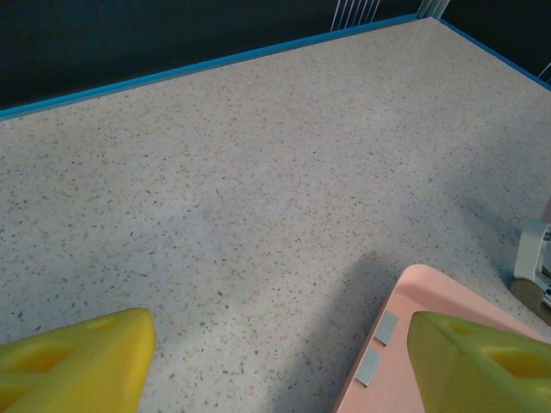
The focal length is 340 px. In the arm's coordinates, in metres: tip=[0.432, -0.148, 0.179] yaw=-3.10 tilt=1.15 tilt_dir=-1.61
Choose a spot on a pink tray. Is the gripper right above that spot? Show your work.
Pink tray: pixel (424, 288)
Going straight down, the gripper lands at: (234, 410)
Error right in the picture ≈ 0.147 m
Error up in the picture ≈ 0.089 m
Picture right, in the arm's axes = (cos(yaw), sin(yaw)) = (cos(-3.10), sin(-3.10)) = (-0.999, -0.042)
Picture up, in the arm's axes = (-sin(yaw), cos(yaw)) = (0.042, -0.999)
Move = error right · picture right + error up · picture up = 0.147 · (-0.999, -0.042) + 0.089 · (0.042, -0.999) = (-0.143, -0.095) m
Goal = tip + move = (0.432, -0.148) + (-0.143, -0.095) = (0.289, -0.243) m
Length of the move = √((-0.143)² + (-0.095)²) = 0.172 m
Lined up (within 0.02 m)? 0.172 ≥ 0.02, so no
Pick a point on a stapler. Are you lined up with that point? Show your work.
Stapler: pixel (530, 287)
Going straight down, the gripper lands at: (234, 410)
Error right in the picture ≈ 0.254 m
Error up in the picture ≈ 0.100 m
Picture right, in the arm's axes = (cos(yaw), sin(yaw)) = (cos(-3.10), sin(-3.10)) = (-0.999, -0.042)
Picture up, in the arm's axes = (-sin(yaw), cos(yaw)) = (0.042, -0.999)
Move = error right · picture right + error up · picture up = 0.254 · (-0.999, -0.042) + 0.100 · (0.042, -0.999) = (-0.250, -0.111) m
Goal = tip + move = (0.432, -0.148) + (-0.250, -0.111) = (0.182, -0.259) m
Length of the move = √((-0.250)² + (-0.111)²) = 0.274 m
Lined up (within 0.02 m)? 0.274 ≥ 0.02, so no
